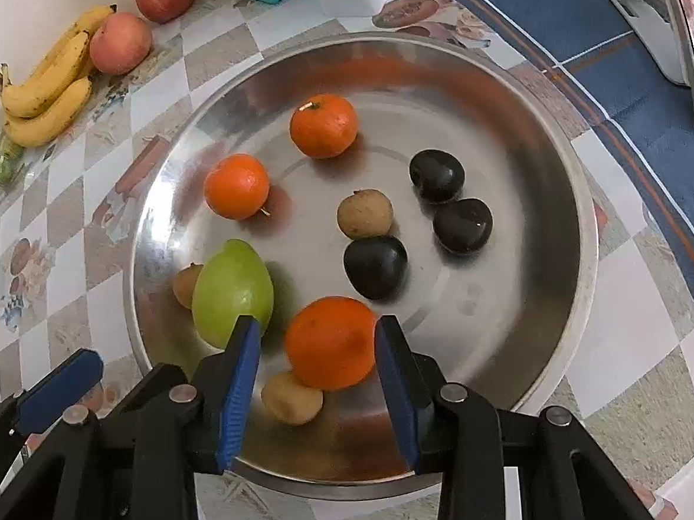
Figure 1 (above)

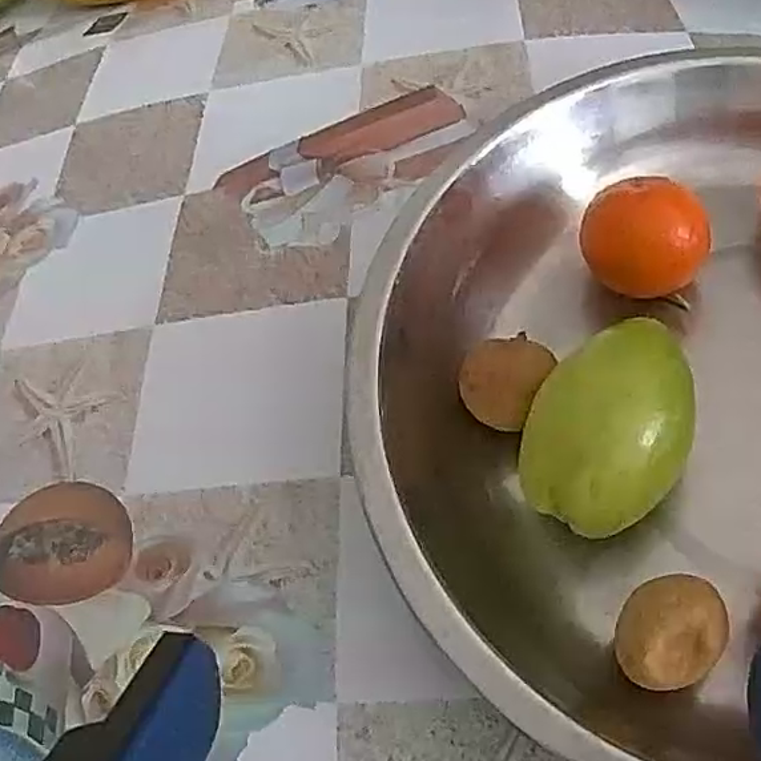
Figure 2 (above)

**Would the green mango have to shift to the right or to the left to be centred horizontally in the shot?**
left

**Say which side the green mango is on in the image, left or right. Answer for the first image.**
left

